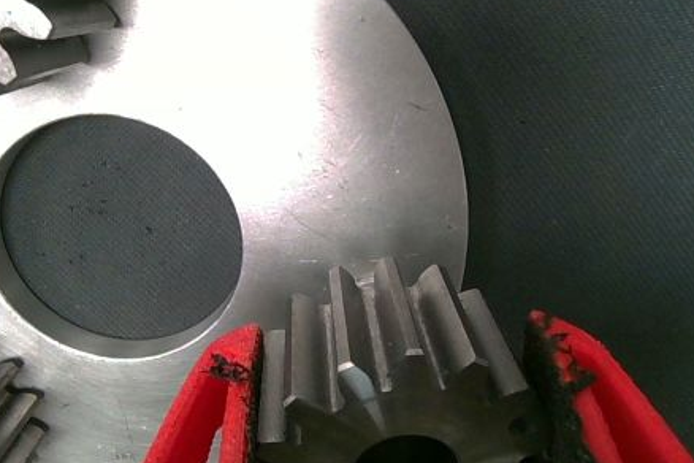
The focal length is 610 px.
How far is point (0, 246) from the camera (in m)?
0.12
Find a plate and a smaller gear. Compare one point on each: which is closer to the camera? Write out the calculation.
Plate: pixel (336, 92), depth ≈ 11.0 cm
Smaller gear: pixel (400, 443), depth ≈ 9.0 cm
Depths: 9.0 < 11.0
Answer: smaller gear
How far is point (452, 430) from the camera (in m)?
0.08
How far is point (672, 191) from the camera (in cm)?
12.3
